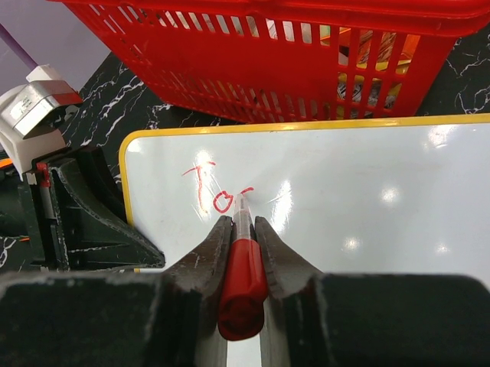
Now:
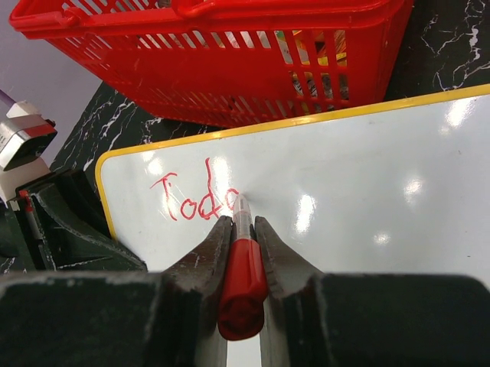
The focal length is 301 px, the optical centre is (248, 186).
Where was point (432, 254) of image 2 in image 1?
[480, 269]
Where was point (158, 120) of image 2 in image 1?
[167, 106]
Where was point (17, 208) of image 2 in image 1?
[34, 182]
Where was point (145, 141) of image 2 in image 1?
[151, 127]
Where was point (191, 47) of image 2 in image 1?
[237, 33]
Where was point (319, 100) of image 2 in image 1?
[360, 106]
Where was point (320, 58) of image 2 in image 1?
[378, 63]
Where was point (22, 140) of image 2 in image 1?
[51, 106]
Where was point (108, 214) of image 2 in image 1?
[127, 199]
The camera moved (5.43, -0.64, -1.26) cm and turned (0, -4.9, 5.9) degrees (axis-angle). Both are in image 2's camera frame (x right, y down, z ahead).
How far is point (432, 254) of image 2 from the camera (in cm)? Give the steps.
Same point in image 1: (480, 269)
Lens distortion: small
Corrected for the turn = (480, 269) rotated by (0, 4.9, -5.9) degrees = (532, 248)
Parallax in x = 532 - 432 = 100 px
Pixels from centre = 532 - 248 = 284 px
Depth = (focal length * move right - pixels from centre * move ahead) / parallax = (301 * 5.43 - 284 * (-1.26)) / 100 = (1634.43 - (-357.84)) / 100 = 1992.27 / 100 = 19.9 cm
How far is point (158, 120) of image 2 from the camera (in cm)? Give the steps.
Same point in image 1: (167, 106)
Lens distortion: small
Corrected for the turn = (167, 106) rotated by (0, 4.9, -5.9) degrees = (186, 115)
Parallax in x = 186 - 158 = 28 px
Pixels from centre = 186 - 248 = -62 px
Depth = (focal length * move right - pixels from centre * move ahead) / parallax = (301 * 5.43 - (-62) * (-1.26)) / 28 = (1634.43 - 78.12) / 28 = 1556.31 / 28 = 55.6 cm
